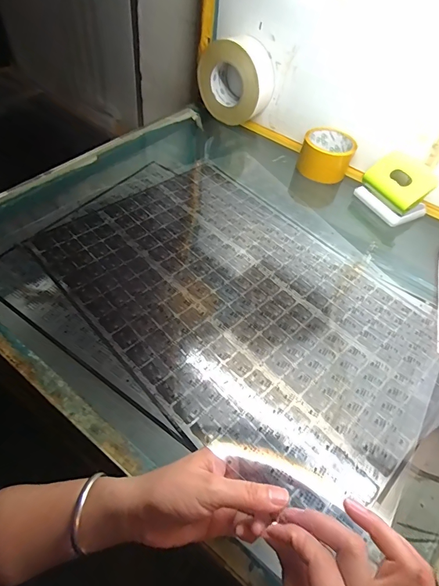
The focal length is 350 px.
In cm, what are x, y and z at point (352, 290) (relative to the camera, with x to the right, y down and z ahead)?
(18.3, -0.3, 48.5)

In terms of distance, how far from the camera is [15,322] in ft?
1.940

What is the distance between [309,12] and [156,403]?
26.57 inches

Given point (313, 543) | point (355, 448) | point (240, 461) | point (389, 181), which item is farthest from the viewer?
point (389, 181)

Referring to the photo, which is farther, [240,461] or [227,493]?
[240,461]

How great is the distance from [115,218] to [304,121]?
18.05 inches

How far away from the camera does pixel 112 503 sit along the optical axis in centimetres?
26.3

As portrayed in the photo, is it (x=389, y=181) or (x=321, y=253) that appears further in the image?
(x=389, y=181)

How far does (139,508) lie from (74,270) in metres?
0.300

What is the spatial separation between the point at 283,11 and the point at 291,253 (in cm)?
43.8

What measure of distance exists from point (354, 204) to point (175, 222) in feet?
1.107

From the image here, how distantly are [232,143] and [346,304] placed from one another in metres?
0.622

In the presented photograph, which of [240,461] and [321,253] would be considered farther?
[321,253]

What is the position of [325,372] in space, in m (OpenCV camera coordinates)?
(0.119, 0.089, 0.394)

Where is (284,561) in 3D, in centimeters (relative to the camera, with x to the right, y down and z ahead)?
(4.6, 19.2, 24.8)

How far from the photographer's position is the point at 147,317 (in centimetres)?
41.6

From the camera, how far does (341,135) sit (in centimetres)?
66.1

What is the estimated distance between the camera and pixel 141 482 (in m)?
0.270

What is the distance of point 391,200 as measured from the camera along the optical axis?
58.3 cm

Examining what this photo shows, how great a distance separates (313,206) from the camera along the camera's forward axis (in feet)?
2.386

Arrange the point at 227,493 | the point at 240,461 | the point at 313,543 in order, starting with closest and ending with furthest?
1. the point at 313,543
2. the point at 227,493
3. the point at 240,461

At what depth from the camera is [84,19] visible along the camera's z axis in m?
0.992

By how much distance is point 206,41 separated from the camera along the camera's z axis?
2.284 feet
